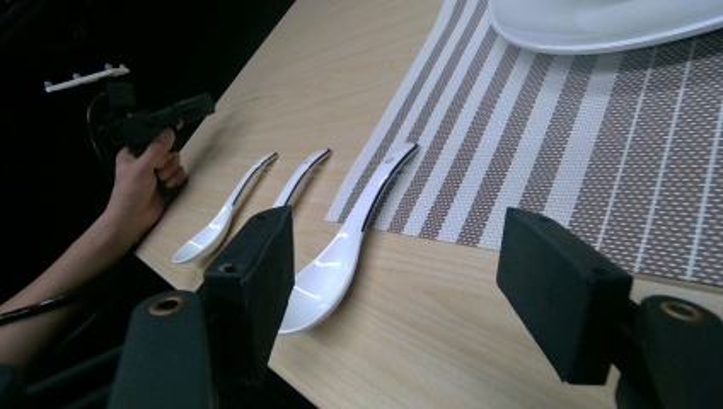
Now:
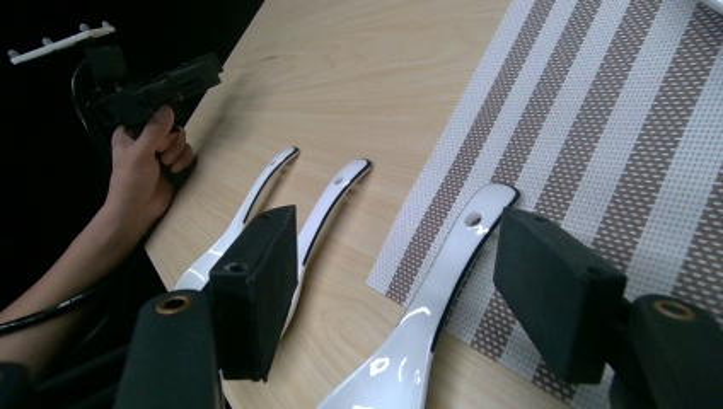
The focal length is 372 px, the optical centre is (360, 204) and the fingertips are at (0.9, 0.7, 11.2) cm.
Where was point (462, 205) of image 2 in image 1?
[387, 160]
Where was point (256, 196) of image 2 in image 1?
[242, 189]
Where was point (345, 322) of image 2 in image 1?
[309, 246]
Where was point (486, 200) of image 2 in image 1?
[400, 150]
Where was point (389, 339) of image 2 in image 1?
[331, 244]
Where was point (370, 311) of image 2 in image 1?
[326, 233]
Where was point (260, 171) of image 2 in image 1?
[244, 173]
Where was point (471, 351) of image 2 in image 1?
[388, 234]
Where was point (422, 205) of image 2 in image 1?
[362, 166]
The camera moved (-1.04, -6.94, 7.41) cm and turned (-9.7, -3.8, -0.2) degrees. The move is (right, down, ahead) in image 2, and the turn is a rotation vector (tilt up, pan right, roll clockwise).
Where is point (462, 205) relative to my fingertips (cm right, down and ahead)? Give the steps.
Same point in image 1: (387, 160)
Lens distortion: small
With the camera's turn undone = (387, 160) rotated by (9.7, 3.8, 0.2) degrees = (414, 94)
Shift in y = 94 - 205 = -111 px
Pixels from centre = 94 - 204 = -110 px
Depth = (focal length * move down - pixels from centre * move ahead) / shift = (372 * (-6.94) - (-110) * 7.41) / (-111) = (-2581.68 - (-815.1)) / (-111) = -1766.58 / (-111) = 15.9 cm
Right of the camera = (x - centre x) * depth / focal length = (462 - 360) * 15.9 / 372 = 4.4 cm
Down from the camera = (y - centre y) * depth / focal length = (205 - 204) * 15.9 / 372 = 0.0 cm
From the fingertips = (right, down, depth) - fingertips = (4.4, 0.0, 15.9) - (0.9, 0.7, 11.2) = (3.5, -0.7, 4.7) cm
Between the fingers? no
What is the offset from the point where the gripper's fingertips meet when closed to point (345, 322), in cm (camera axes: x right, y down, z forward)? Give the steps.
Same point in image 1: (309, 246)
Lens distortion: small
With the camera's turn undone = (309, 246) rotated by (9.7, 3.8, 0.2) degrees = (334, 183)
Shift in y = 183 - 322 = -139 px
Pixels from centre = 183 - 204 = -21 px
Depth = (focal length * move down - pixels from centre * move ahead) / shift = (372 * (-6.94) - (-21) * 7.41) / (-139) = (-2581.68 - (-155.61)) / (-139) = -2426.07 / (-139) = 17.5 cm
Right of the camera = (x - centre x) * depth / focal length = (345 - 360) * 17.5 / 372 = -0.7 cm
Down from the camera = (y - centre y) * depth / focal length = (322 - 204) * 17.5 / 372 = 5.6 cm
From the fingertips = (right, down, depth) - fingertips = (-0.7, 5.6, 17.5) - (0.9, 0.7, 11.2) = (-1.6, 4.9, 6.3) cm
Between the fingers? no
